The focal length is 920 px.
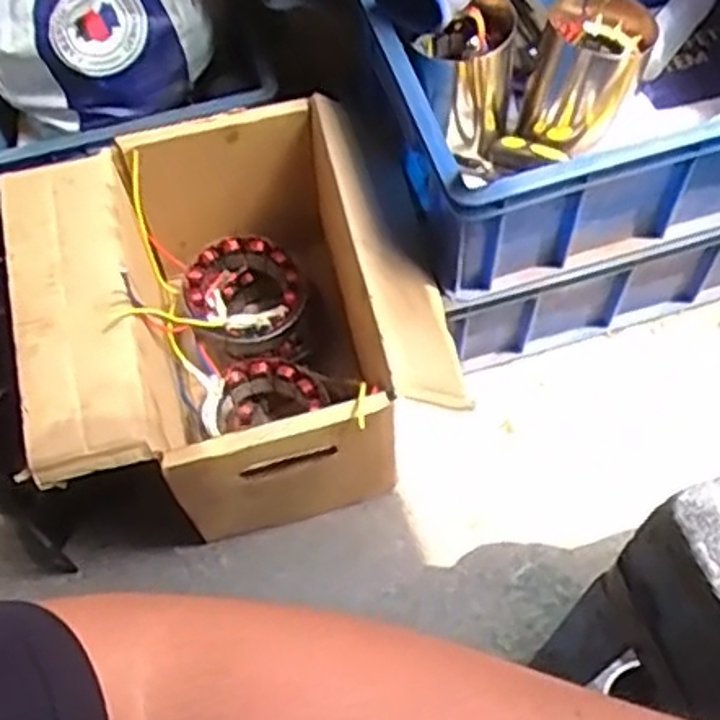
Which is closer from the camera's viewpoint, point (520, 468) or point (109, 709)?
point (109, 709)

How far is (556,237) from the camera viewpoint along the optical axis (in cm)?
75.4

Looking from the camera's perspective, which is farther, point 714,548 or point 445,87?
point 445,87

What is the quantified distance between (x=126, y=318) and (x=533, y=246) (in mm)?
332

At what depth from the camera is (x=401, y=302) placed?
28.53 inches

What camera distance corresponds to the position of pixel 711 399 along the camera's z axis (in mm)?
912

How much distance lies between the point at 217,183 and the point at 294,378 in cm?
20.3

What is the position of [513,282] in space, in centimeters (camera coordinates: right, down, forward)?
(13.1, -6.6, 78.9)

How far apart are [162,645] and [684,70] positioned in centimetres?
83.3

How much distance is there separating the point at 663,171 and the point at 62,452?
0.502 meters

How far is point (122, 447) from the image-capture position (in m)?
0.667

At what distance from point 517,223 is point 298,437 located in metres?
0.234

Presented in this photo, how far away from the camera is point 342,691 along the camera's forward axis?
9.38 inches

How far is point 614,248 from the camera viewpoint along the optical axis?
79.5 centimetres

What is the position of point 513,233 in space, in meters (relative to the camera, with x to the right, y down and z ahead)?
(0.121, -0.099, 0.725)

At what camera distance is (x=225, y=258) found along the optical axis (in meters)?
0.887

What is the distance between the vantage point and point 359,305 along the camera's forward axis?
73.9cm

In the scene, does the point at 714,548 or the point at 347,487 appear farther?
the point at 347,487

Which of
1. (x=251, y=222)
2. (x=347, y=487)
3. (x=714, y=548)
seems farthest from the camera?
(x=251, y=222)

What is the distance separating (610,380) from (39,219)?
559mm

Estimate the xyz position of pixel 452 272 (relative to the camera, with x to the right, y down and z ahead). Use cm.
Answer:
(7.6, -7.2, 76.1)

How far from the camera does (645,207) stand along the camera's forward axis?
2.539ft

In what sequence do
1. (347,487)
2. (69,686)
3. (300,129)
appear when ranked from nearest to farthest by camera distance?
(69,686) → (347,487) → (300,129)
